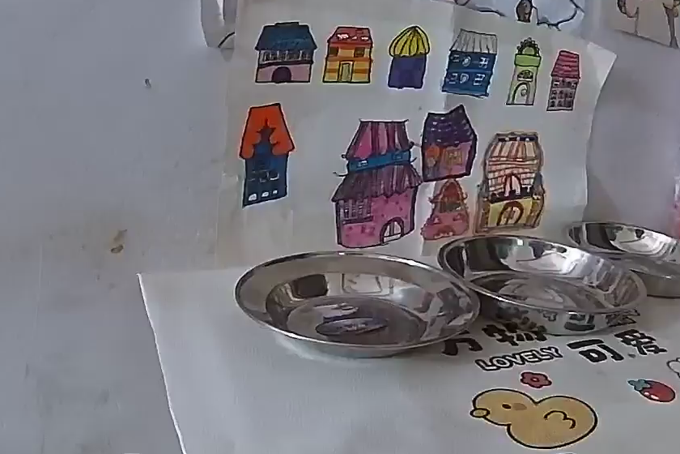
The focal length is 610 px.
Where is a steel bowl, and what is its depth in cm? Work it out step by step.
Pixel: (340, 302)
Endpoints: (238, 304), (478, 304)
Span in pixels = 478 - 238 = 240 px
True span: about 15.3 cm
Depth = focal length * true span / span in pixels = 610 * 15.3 / 240 = 38.9 cm
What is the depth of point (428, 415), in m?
0.309
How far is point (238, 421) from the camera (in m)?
0.294
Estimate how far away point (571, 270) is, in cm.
48.3
